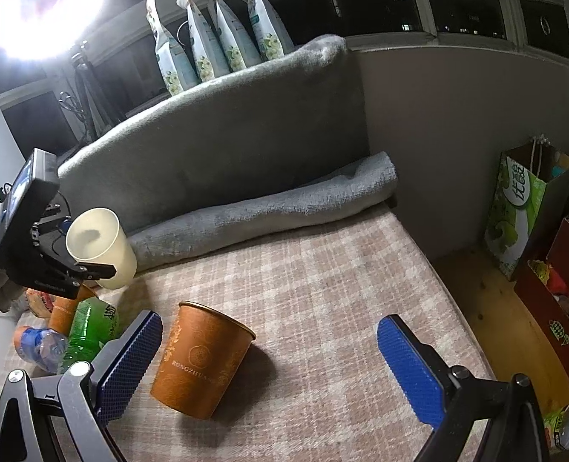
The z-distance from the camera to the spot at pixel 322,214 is 30.5 cm.
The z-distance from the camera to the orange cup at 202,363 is 16.6 cm.
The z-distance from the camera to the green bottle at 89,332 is 21.9 cm.
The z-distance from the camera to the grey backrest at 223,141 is 31.1 cm.
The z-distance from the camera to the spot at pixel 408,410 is 14.0 cm.
